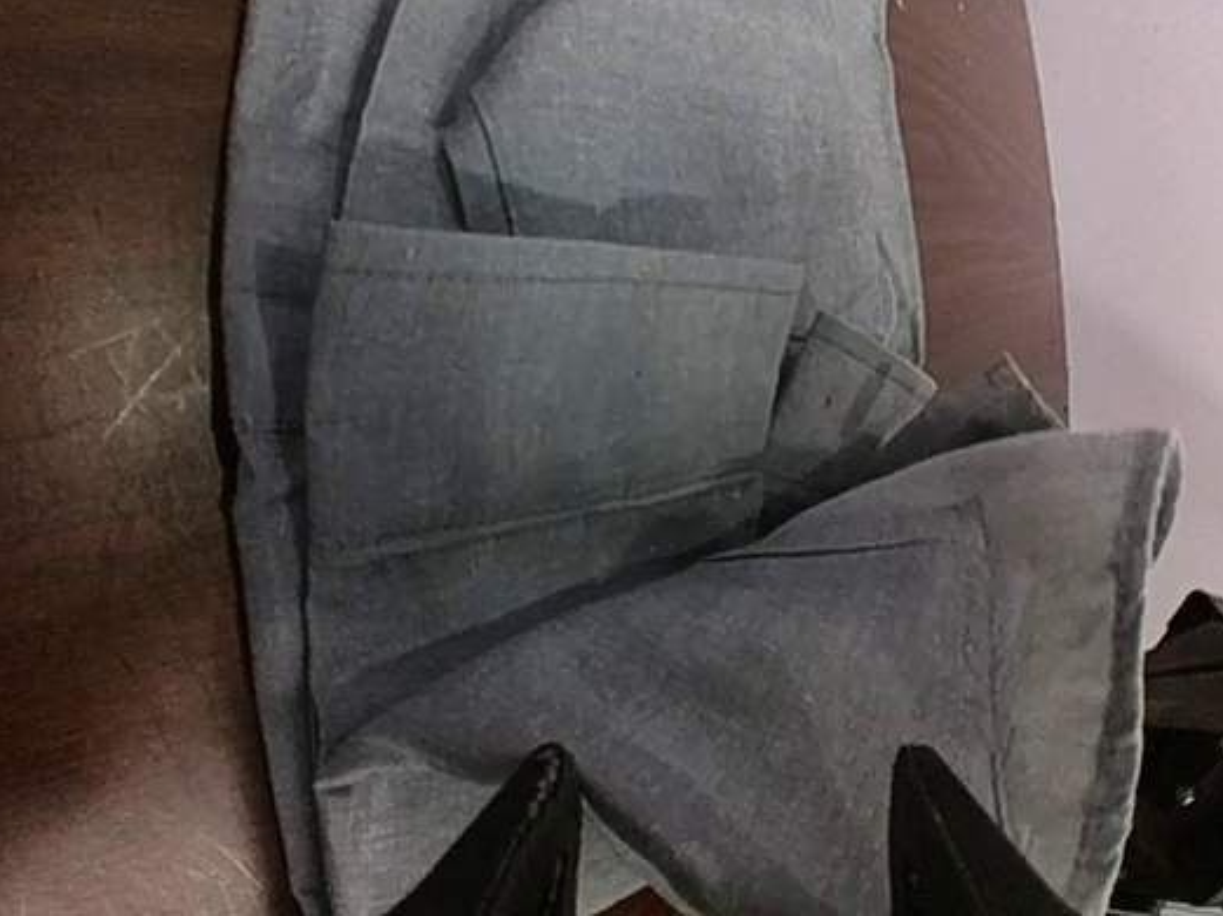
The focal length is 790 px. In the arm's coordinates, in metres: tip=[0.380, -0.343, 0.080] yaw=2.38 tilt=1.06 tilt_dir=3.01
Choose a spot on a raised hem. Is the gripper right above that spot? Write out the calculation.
Raised hem: pixel (895, 611)
Where the gripper would land: (515, 716)
Gap right in the picture ≈ 0.054 m
Gap up in the picture ≈ 0.014 m
Picture right, in the arm's axes = (cos(yaw), sin(yaw)) = (cos(2.38), sin(2.38)) = (-0.724, 0.690)
Picture up, in the arm's axes = (-sin(yaw), cos(yaw)) = (-0.690, -0.724)
Move = gap right * picture right + gap up * picture up = 0.054 * (-0.724, 0.690) + 0.014 * (-0.690, -0.724) = (-0.049, 0.027) m
New position = tip + move = (0.380, -0.343) + (-0.049, 0.027) = (0.331, -0.316) m
Length of the move = sqrt((-0.049)^2 + 0.027^2) = 0.056 m
Lined up (within 0.02 m)? 0.056 >= 0.02, so no
